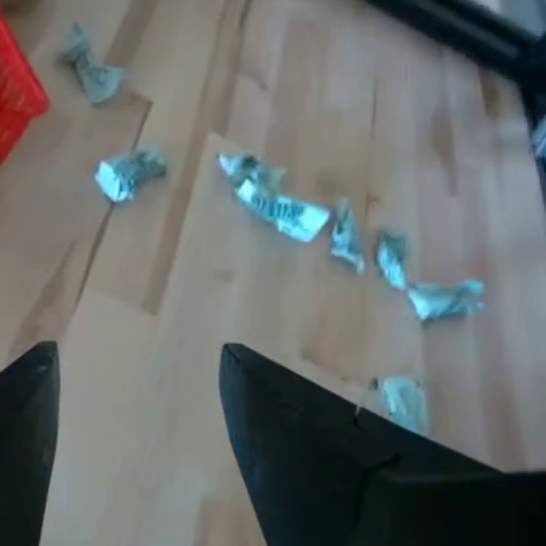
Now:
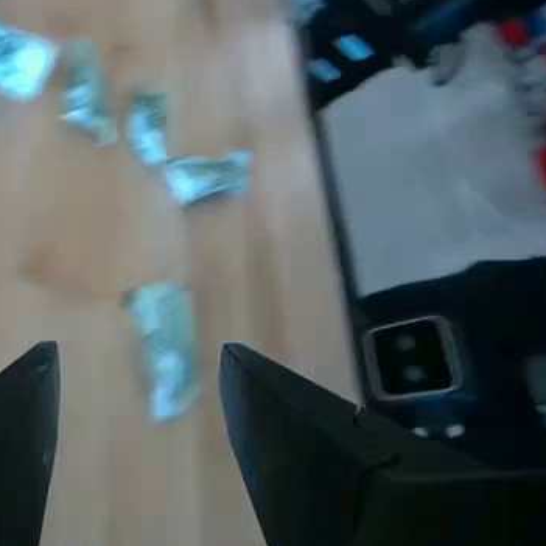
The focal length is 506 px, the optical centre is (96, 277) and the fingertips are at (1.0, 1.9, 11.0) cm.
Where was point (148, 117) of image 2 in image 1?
[392, 252]
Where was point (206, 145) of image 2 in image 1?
[441, 275]
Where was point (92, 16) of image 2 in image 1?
[344, 177]
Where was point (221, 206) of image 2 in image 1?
[456, 325]
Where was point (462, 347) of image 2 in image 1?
out of view
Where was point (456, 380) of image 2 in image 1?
out of view
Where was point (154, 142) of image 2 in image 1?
[396, 271]
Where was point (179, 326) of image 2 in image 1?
[416, 413]
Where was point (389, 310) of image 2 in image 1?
out of view
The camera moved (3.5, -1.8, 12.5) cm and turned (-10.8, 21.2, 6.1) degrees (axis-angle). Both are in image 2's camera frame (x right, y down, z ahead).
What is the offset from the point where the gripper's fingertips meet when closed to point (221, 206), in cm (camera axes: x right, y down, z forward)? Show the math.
Match in image 1: (456, 325)
Lens distortion: small
With the camera's turn undone = (456, 325) rotated by (10.8, -21.2, -6.1) degrees = (223, 205)
Disparity in x = 223 - 221 = 2 px, too small to triangulate
Depth by eye ~ 28.1 cm
Right of the camera = (x - centre x) * depth / focal length = (221 - 96) * 28.1 / 506 = 6.9 cm
Down from the camera = (y - centre y) * depth / focal length = (206 - 277) * 28.1 / 506 = -3.9 cm
Offset = (right, down, depth) - fingertips = (6.9, -3.9, 28.1) - (1.0, 1.9, 11.0) = (5.9, -5.8, 17.1) cm
Between the fingers? no
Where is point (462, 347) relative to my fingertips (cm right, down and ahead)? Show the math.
Match in image 1: out of view, so can't triangulate
Depth by eye ~ 27.5 cm
Right of the camera ~ 20.2 cm
Down from the camera ~ 3.9 cm
Offset = (right, down, depth) - fingertips = (20.2, 3.9, 27.5) - (1.0, 1.9, 11.0) = (19.2, 2.0, 16.5) cm
Between the fingers? no
